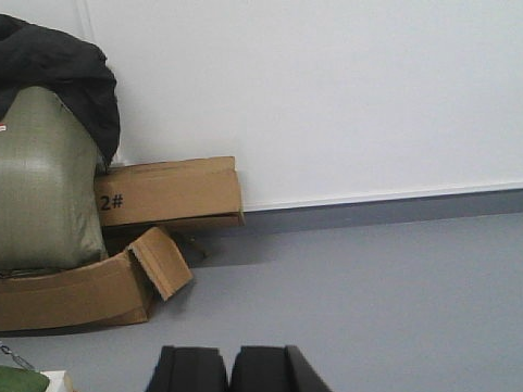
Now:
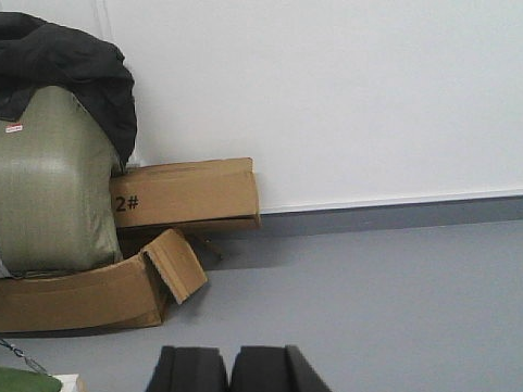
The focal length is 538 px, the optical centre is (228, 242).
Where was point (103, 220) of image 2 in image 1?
[88, 219]
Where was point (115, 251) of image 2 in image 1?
[101, 249]
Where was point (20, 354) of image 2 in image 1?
[7, 351]
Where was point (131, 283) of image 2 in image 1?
[116, 281]
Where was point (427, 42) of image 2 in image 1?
[403, 42]
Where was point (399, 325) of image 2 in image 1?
[379, 317]
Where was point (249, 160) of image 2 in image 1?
[232, 158]
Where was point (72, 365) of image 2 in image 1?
[59, 362]
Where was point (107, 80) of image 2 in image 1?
[89, 81]
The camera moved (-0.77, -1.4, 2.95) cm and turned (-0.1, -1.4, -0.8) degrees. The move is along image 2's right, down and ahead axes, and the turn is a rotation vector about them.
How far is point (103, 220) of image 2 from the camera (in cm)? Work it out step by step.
Match in image 1: (88, 219)
Lens distortion: small
With the camera's turn undone = (88, 219) rotated by (0.1, 1.4, 0.8) degrees = (102, 216)
Parallax in y = 216 - 220 = -4 px, too small to triangulate
Depth: about 157.7 cm
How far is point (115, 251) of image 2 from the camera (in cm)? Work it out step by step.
Match in image 1: (101, 249)
Lens distortion: small
With the camera's turn undone = (101, 249) rotated by (0.1, 1.4, 0.8) degrees = (115, 246)
Parallax in y = 246 - 251 = -5 px, too small to triangulate
Depth: about 157.2 cm
